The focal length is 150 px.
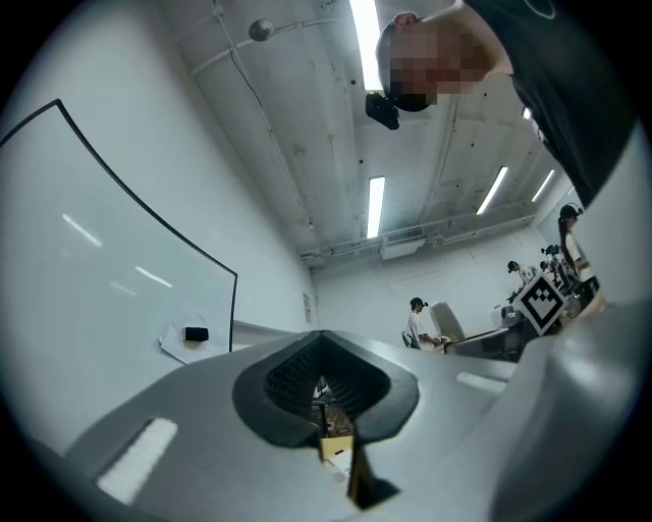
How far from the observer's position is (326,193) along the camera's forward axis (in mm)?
2389

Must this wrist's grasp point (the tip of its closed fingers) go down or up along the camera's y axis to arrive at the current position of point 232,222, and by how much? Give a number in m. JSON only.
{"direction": "up", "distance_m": 0.384}

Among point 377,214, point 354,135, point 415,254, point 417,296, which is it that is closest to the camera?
point 354,135

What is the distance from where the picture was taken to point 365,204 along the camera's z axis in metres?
2.706

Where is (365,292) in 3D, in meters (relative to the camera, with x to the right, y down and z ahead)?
(0.921, 0.730, 3.454)

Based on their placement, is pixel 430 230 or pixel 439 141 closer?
pixel 439 141

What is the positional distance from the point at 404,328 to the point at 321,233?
2695 mm

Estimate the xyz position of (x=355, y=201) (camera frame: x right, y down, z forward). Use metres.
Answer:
(0.527, -1.059, 2.609)

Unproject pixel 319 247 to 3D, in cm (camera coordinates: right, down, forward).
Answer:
(-12.5, -27.7, 314.2)

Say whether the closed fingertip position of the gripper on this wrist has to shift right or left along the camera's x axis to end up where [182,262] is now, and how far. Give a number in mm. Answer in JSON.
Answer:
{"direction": "left", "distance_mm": 634}

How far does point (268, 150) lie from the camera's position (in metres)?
1.551

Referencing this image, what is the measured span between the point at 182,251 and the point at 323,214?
7.886 ft

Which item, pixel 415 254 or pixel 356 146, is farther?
pixel 415 254

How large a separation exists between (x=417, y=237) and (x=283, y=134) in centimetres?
316.1

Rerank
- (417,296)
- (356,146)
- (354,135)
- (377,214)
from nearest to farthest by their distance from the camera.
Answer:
(354,135), (356,146), (377,214), (417,296)

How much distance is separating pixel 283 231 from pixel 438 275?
12.043 ft

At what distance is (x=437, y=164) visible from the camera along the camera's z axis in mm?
2169

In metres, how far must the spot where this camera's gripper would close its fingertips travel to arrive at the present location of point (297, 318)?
2.288

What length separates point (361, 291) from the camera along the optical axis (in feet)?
11.430

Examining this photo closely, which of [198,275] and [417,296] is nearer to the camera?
[198,275]

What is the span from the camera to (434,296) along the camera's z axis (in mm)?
3089

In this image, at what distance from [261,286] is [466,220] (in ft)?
16.499

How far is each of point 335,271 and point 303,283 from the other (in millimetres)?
1120

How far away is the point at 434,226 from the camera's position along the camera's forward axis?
10.721 ft

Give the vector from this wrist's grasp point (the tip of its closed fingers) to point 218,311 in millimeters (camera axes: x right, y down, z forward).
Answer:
(-556, 207, 564)

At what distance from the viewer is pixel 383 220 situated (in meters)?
3.141

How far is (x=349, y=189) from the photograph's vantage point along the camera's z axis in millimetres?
2396
